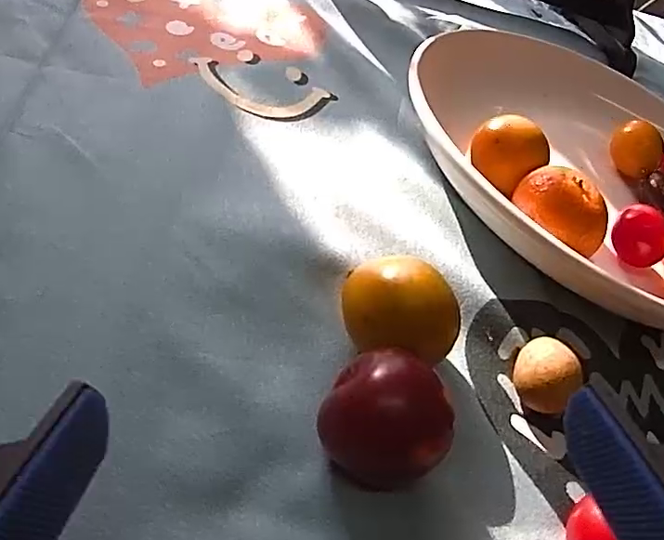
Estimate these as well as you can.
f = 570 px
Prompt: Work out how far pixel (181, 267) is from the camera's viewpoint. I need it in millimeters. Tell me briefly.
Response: The estimated depth of pixel (181, 267) from the camera is 199 millimetres.

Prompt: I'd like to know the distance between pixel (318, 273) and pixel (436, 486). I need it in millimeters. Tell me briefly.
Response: The straight-line distance between pixel (318, 273) and pixel (436, 486) is 89 millimetres.

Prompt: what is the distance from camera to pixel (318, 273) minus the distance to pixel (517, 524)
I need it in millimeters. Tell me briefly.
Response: Pixel (318, 273) is more remote from the camera than pixel (517, 524) by 50 millimetres.

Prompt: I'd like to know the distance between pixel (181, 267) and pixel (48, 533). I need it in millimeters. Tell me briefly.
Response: Measured in 3D, the distance from pixel (181, 267) to pixel (48, 533) is 126 millimetres.

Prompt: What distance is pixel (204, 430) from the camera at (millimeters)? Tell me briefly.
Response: From where the picture was taken, pixel (204, 430) is about 163 millimetres away.

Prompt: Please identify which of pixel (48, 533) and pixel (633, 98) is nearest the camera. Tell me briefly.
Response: Of pixel (48, 533) and pixel (633, 98), the shallower in depth is pixel (48, 533).

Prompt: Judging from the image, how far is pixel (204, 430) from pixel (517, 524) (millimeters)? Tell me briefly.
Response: The straight-line distance between pixel (204, 430) and pixel (517, 524) is 103 millimetres.

